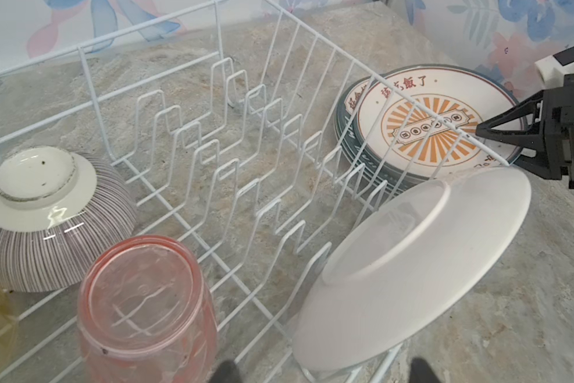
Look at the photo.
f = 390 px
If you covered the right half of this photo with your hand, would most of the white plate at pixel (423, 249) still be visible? No
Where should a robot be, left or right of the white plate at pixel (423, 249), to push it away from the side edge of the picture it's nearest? Right
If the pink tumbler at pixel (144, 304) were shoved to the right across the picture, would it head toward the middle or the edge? The middle
